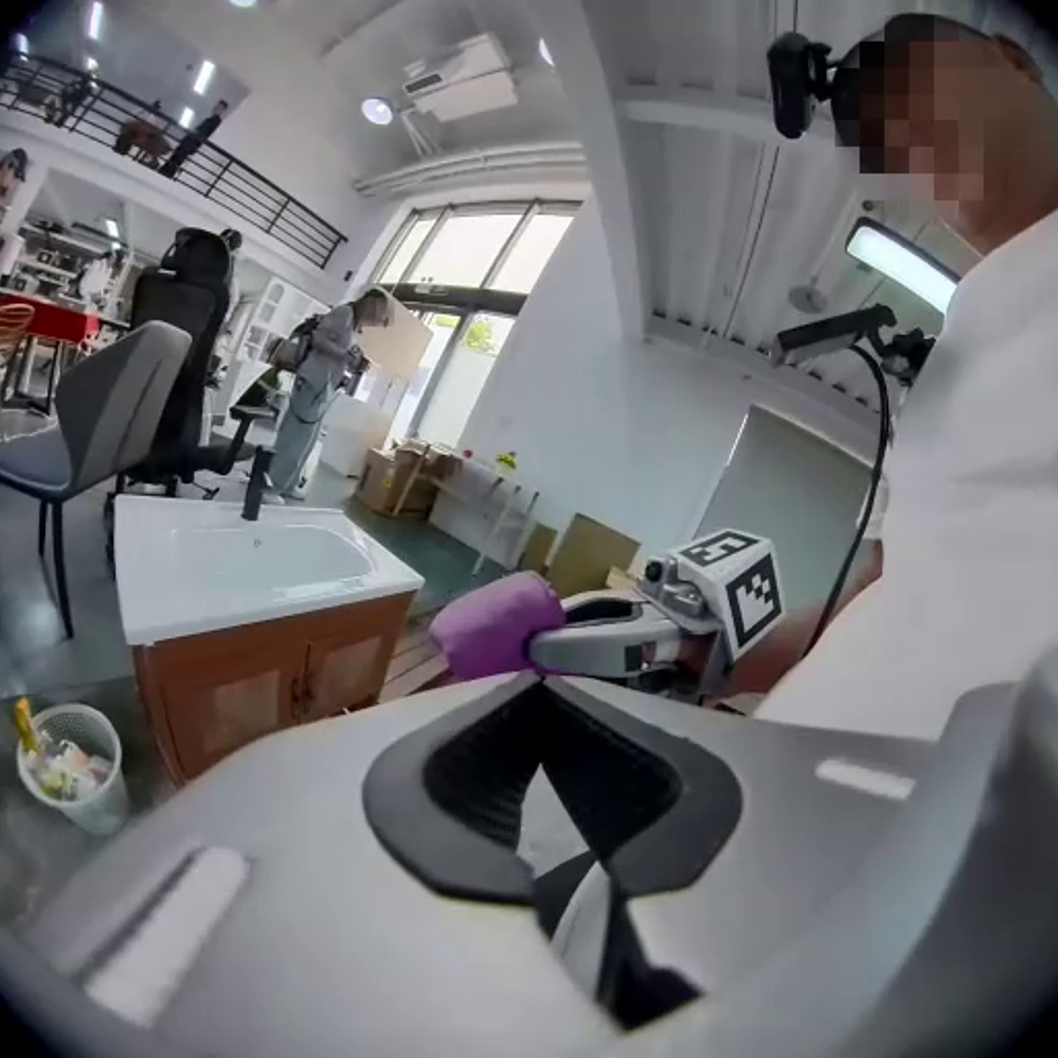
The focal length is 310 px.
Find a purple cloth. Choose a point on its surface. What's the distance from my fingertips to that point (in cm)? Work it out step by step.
Where the fingertips would meet: pixel (558, 668), depth ≈ 11.0 cm
Purple cloth: pixel (484, 629), depth ≈ 20.2 cm
Forward = object depth - fingertip depth = 20.2 - 11.0 = 9.2 cm
Right of the fingertips ≈ -4.3 cm
Down from the fingertips ≈ 1.7 cm
Distance = √(forward² + right² + down²) = √(9.2² + (-4.3)² + 1.7²) = 10.3 cm
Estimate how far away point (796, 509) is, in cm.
238.2
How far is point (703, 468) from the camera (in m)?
2.583
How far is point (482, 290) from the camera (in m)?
3.563
